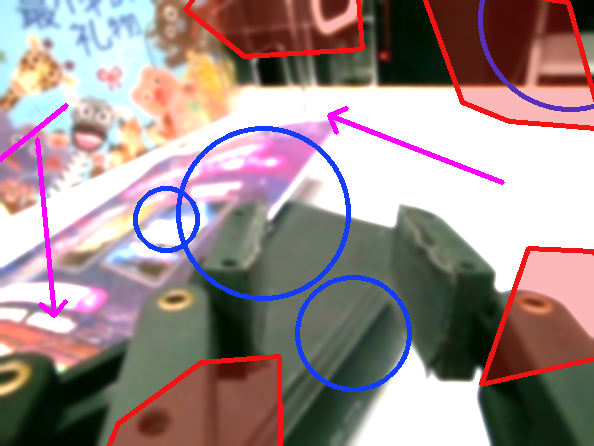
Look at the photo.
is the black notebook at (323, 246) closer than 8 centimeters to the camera no
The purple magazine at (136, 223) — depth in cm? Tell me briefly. Maybe 22.0 centimeters.
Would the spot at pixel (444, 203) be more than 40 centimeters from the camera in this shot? no
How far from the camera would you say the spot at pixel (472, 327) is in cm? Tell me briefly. The spot at pixel (472, 327) sits about 7.6 centimeters away.
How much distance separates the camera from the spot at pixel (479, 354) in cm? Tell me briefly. Looks like 7.5 centimeters.
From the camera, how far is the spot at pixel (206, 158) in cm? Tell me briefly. Close to 28.4 centimeters.
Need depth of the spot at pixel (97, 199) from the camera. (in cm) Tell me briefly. I'd estimate 36.0 centimeters.
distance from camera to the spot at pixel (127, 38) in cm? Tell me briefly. 39.2 centimeters from the camera.
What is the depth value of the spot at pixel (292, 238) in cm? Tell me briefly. Maybe 19.1 centimeters.
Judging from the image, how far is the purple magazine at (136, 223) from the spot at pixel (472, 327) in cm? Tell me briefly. I get 18.9 centimeters.
